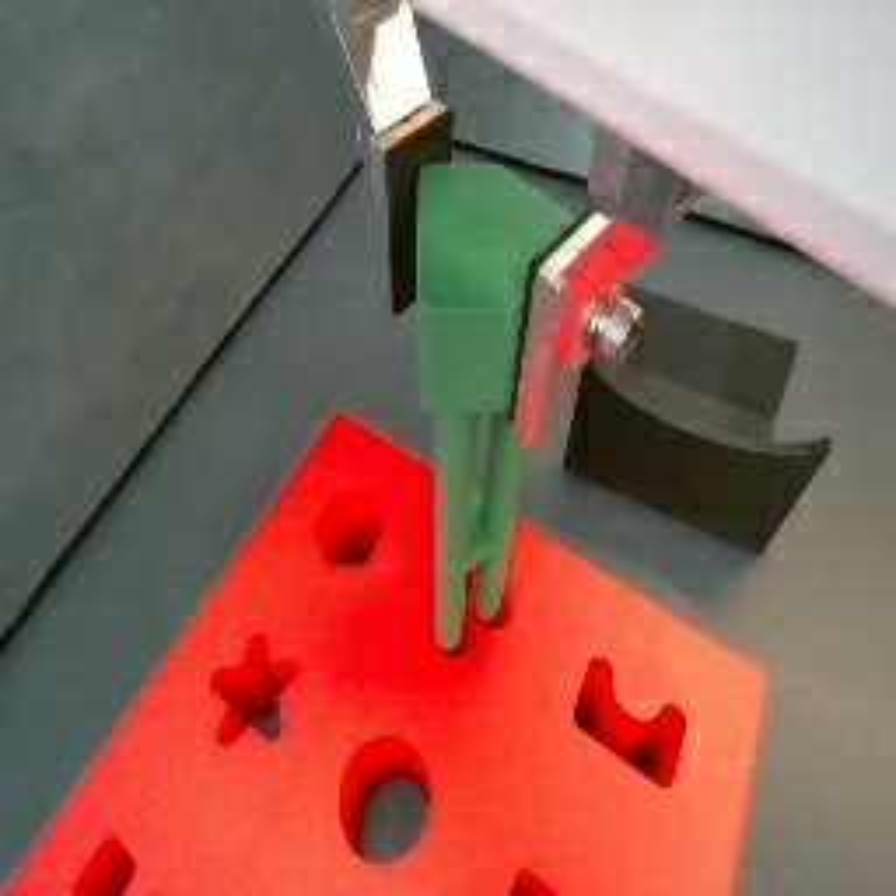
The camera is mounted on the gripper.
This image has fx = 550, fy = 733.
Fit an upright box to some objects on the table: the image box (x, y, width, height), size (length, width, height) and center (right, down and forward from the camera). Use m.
black curved block: [564, 290, 266, 263]; [0.115, 0.107, 0.063]; [0.146, -0.026, 0.330] m

